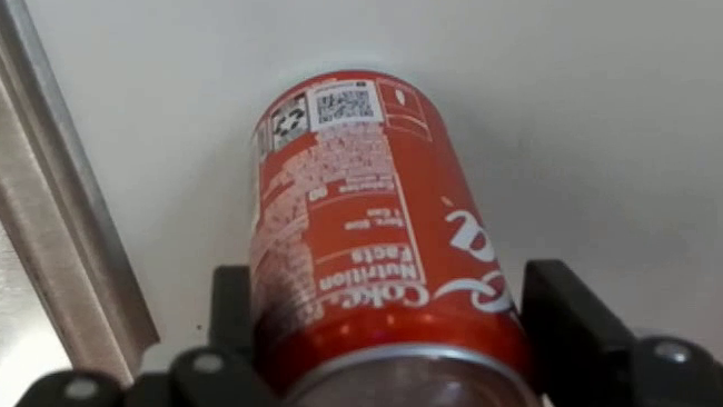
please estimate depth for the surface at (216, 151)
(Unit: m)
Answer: about 0.236 m
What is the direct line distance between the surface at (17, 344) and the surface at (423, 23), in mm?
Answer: about 254 mm
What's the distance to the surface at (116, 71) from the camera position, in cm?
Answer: about 21.8 cm
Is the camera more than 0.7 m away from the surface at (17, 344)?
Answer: no
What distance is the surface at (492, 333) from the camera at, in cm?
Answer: about 14.1 cm
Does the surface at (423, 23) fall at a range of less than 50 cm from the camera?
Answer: yes
